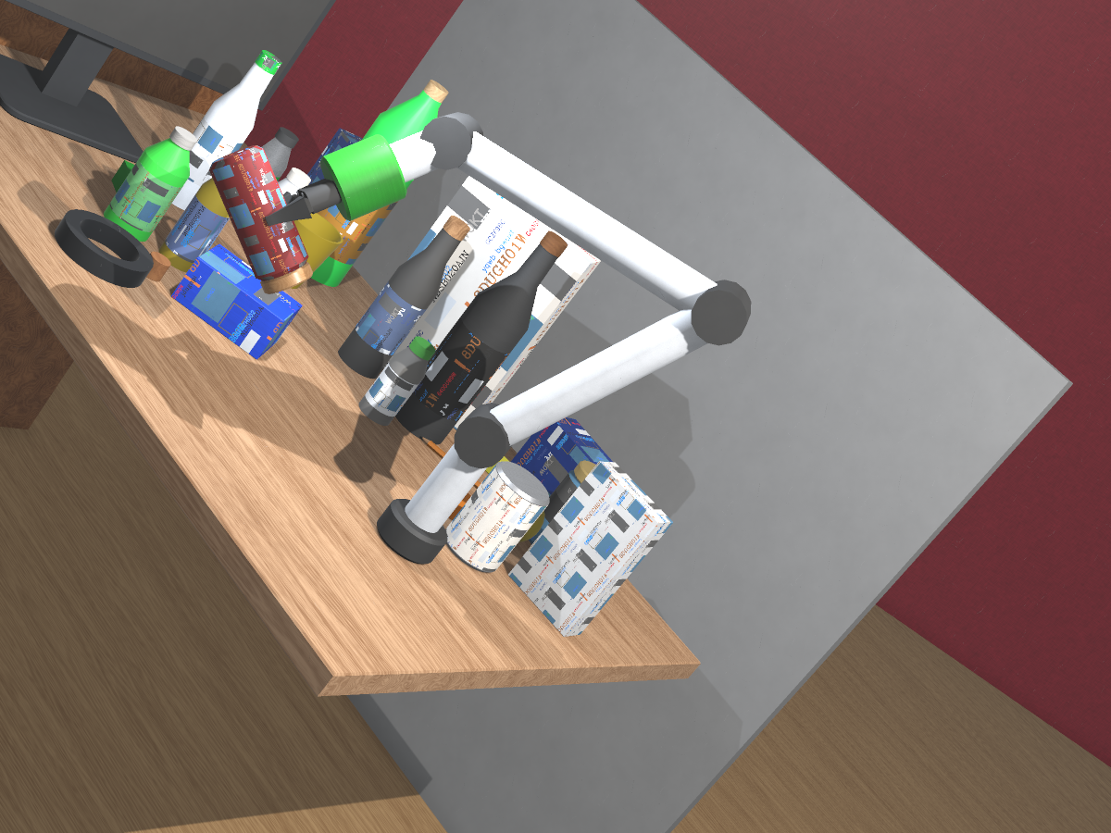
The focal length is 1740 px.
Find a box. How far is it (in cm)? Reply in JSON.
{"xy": [235, 301], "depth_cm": 202.0}
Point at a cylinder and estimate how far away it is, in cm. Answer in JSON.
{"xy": [158, 267], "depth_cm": 202.5}
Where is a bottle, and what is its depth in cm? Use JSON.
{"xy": [195, 228], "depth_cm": 208.7}
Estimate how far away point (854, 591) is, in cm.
239.1
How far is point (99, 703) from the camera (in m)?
2.43
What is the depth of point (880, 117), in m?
4.66
